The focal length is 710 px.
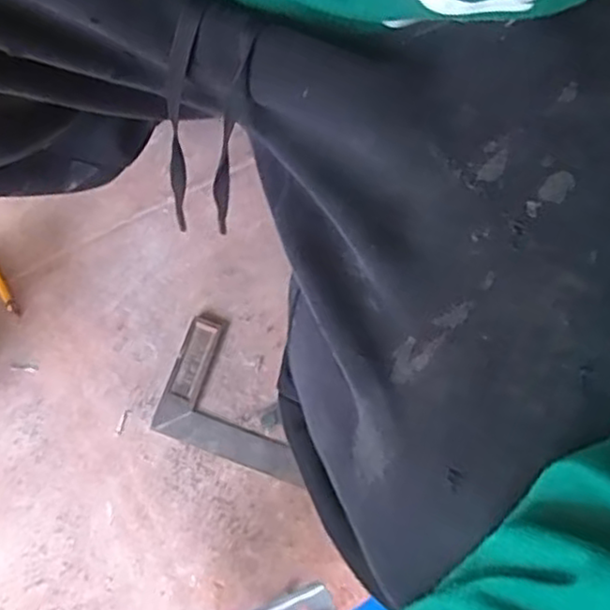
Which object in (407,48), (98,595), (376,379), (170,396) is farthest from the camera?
(170,396)

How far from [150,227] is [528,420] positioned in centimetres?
47.6

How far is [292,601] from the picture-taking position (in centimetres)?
41.6

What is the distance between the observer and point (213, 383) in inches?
23.31

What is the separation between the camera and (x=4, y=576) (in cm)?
51.4

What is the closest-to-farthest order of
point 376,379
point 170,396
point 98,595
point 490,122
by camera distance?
point 376,379 < point 490,122 < point 98,595 < point 170,396

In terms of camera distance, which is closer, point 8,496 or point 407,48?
point 407,48

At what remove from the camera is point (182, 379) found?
1.913 feet

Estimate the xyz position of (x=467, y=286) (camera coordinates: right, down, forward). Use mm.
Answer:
(52, -7, 242)

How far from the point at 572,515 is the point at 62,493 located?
445 millimetres

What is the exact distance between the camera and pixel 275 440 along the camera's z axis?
58.1cm

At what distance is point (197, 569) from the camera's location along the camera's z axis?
1.771 ft

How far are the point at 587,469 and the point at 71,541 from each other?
446 mm

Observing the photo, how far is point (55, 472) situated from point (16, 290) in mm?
160

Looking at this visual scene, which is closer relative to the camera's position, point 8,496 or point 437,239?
point 437,239

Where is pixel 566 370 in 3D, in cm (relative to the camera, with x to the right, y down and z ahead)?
(7.4, 1.8, 21.9)

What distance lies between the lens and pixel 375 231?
0.889 feet

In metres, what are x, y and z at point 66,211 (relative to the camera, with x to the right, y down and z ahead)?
(-0.221, -0.087, 0.626)

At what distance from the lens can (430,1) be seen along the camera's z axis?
0.857ft

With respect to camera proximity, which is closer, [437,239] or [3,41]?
[437,239]

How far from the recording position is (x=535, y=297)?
23.3cm

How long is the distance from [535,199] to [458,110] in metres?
0.05

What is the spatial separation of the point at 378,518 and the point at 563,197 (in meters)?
0.12
